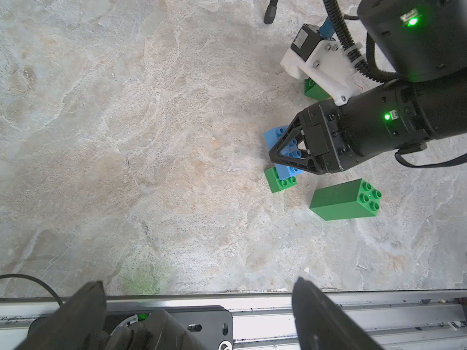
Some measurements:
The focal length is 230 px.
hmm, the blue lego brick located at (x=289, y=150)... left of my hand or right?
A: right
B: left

A

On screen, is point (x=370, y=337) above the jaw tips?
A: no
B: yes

A

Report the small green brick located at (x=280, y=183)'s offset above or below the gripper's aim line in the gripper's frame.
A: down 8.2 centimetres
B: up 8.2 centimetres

A

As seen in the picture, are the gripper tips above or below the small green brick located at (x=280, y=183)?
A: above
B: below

B

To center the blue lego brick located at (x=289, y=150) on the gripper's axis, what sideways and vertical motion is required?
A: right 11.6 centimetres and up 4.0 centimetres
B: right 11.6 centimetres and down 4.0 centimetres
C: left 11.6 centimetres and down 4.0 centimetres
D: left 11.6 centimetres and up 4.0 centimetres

B

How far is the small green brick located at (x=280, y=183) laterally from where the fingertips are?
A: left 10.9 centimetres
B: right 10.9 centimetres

B

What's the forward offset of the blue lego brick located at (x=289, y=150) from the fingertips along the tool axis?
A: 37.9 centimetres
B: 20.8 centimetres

B

